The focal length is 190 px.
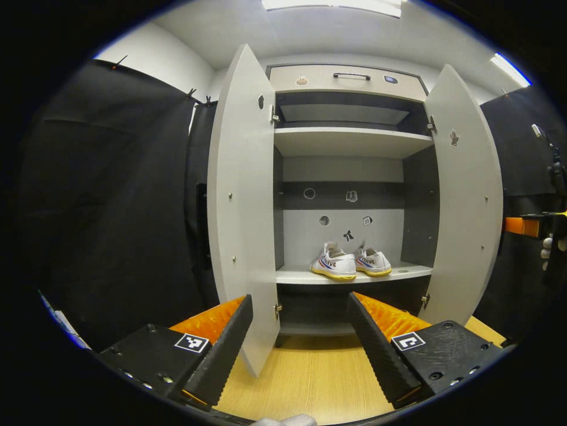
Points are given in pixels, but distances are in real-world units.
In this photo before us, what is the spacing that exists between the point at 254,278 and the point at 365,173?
24.34 inches

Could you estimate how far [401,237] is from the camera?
2.287 feet

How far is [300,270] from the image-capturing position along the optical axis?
64.0cm

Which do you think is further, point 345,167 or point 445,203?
point 345,167

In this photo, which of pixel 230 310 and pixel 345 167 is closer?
pixel 230 310

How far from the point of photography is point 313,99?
20.01 inches

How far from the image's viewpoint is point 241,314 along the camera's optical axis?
121 mm

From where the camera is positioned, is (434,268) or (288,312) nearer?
(434,268)

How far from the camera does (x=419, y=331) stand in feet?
0.199

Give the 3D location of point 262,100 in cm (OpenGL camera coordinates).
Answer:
(-5.7, 29.6, -36.7)

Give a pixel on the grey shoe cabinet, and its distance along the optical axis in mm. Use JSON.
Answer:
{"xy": [349, 142], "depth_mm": 547}

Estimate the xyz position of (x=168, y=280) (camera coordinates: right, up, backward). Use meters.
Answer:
(-0.655, -0.417, -0.849)

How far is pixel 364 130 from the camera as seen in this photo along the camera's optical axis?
17.97 inches

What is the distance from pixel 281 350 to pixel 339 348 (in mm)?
222

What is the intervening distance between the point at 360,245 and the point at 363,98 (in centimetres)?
63.7

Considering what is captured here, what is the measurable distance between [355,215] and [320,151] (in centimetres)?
31.6

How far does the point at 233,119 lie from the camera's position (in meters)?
0.249

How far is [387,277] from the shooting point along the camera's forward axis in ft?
1.476
